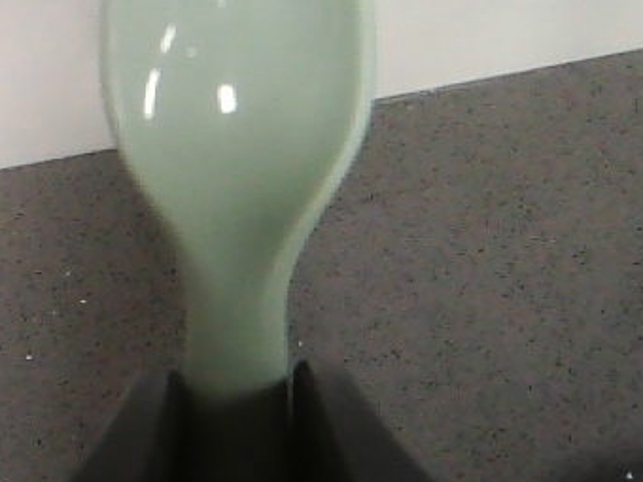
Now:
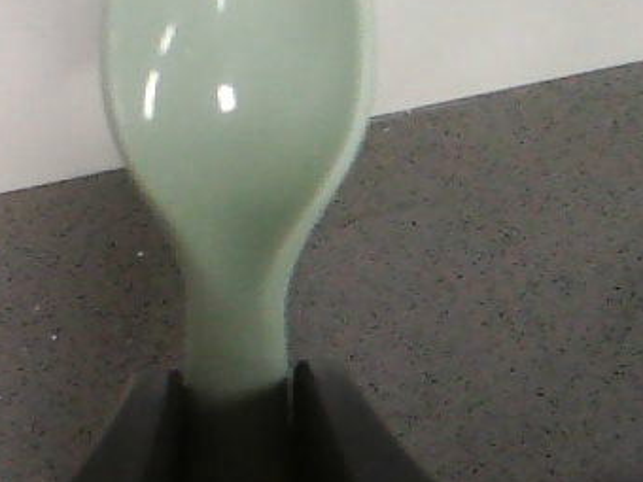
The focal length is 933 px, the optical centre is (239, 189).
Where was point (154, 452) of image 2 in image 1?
on the gripper
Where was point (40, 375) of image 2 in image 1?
[70, 337]
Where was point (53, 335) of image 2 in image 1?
[83, 299]
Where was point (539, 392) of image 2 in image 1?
[558, 361]
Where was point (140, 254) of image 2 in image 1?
hidden
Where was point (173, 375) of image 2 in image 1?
on the gripper
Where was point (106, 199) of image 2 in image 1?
hidden
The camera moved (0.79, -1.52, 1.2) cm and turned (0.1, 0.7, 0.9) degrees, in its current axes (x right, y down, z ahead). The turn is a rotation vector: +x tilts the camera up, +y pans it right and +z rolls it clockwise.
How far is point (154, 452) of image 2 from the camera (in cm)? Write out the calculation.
In image 1: it moves with the camera, so can't triangulate
Depth ≈ 9.3 cm
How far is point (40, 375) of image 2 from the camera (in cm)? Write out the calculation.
In image 1: (70, 337)
Lens distortion: small
Without the rotation = (70, 337) rotated by (-0.1, -0.7, -0.9) degrees = (61, 342)
Parallax in y = 342 - 375 = -33 px
Pixels from centre = 342 - 189 = 153 px
Depth = (focal length * move down - pixels from centre * move ahead) / parallax = (933 * (-1.52) - 153 * 1.2) / (-33) = (-1418.16 - 183.6) / (-33) = -1601.76 / (-33) = 48.5 cm
